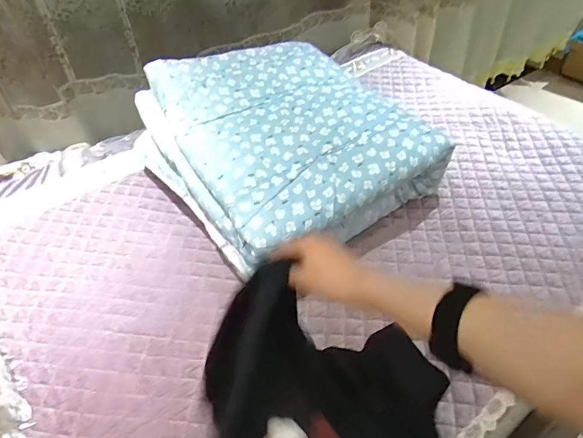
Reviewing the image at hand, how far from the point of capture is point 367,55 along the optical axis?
51.41 inches

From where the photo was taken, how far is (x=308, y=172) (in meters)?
0.696

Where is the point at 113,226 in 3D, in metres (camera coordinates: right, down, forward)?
(-0.335, 0.014, 0.816)

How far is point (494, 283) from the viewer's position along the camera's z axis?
0.725m

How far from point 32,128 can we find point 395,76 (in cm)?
93.4

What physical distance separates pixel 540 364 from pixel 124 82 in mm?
1042

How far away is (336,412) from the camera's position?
501 millimetres

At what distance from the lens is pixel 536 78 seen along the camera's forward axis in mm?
2461

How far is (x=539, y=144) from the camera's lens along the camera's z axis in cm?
102.7

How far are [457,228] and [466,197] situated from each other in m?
0.097

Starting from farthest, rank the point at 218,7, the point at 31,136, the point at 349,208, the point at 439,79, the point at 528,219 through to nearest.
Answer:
the point at 439,79 → the point at 218,7 → the point at 31,136 → the point at 528,219 → the point at 349,208

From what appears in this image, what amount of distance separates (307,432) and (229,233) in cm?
31.2

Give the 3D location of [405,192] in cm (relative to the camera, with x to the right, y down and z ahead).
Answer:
(21.2, -5.0, 80.9)

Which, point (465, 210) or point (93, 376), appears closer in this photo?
point (93, 376)

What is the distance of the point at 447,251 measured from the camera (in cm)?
77.6

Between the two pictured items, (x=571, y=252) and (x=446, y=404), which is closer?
(x=446, y=404)

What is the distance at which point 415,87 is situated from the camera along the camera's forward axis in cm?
118.3

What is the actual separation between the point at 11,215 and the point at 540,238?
99.7 cm

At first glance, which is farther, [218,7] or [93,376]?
[218,7]

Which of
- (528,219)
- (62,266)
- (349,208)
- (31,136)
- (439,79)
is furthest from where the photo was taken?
(439,79)

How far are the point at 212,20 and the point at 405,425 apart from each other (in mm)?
968

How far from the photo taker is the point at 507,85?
2.449 meters

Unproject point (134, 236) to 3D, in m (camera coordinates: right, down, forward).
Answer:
(-0.291, 0.032, 0.803)
